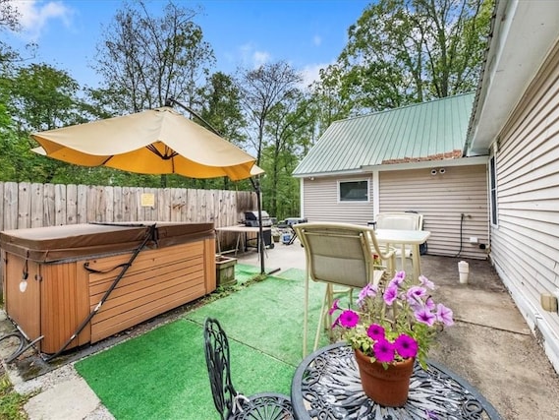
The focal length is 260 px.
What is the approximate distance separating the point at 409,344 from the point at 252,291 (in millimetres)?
3209

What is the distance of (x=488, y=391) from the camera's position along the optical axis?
72.4 inches

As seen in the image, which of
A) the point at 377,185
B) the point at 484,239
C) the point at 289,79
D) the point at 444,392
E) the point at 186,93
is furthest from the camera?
the point at 289,79

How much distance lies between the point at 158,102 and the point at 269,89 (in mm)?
5860

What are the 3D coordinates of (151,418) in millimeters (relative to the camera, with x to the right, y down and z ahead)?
(-805, 1307, 1584)

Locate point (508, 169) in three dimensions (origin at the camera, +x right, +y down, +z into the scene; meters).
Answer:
(3.30, -0.58, 3.83)

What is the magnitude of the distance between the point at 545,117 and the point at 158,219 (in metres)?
5.65

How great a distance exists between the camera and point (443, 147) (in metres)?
7.40

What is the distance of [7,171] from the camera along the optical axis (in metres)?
8.09

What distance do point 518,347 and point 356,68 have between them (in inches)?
593

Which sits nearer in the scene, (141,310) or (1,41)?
(141,310)

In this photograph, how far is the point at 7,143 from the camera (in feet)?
25.8

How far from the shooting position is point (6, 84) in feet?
27.9

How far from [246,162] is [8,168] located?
10.1m

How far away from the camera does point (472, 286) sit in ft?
13.3

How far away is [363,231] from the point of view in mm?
1784

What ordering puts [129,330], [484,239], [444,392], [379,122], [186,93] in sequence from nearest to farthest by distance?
[444,392] < [129,330] < [484,239] < [379,122] < [186,93]

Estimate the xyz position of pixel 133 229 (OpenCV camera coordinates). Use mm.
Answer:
(-1549, 206, 2652)

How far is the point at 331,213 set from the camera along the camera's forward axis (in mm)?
8825

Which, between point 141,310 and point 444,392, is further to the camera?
point 141,310

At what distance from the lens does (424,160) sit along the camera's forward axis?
6230 mm

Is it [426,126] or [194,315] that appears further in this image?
[426,126]

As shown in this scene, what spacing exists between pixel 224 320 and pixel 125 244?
1.38m
